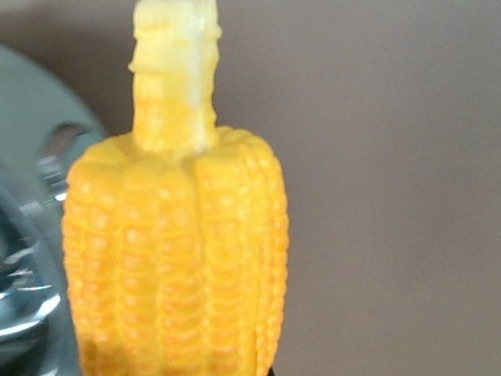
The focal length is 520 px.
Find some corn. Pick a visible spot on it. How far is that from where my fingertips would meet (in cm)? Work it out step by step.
Where the fingertips would meet: at (186, 367), depth ≈ 16.4 cm
Corn: at (177, 218), depth ≈ 9.9 cm
Forward = object depth − fingertip depth = 9.9 − 16.4 = -6.5 cm
Right of the fingertips ≈ 0.3 cm
Down from the fingertips ≈ -5.2 cm
Straight-line distance = √(forward² + right² + down²) = √((-6.5)² + 0.3² + (-5.2)²) = 8.3 cm
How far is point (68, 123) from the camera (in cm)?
28.6
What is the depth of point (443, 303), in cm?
40.2
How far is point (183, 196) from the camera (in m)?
0.10
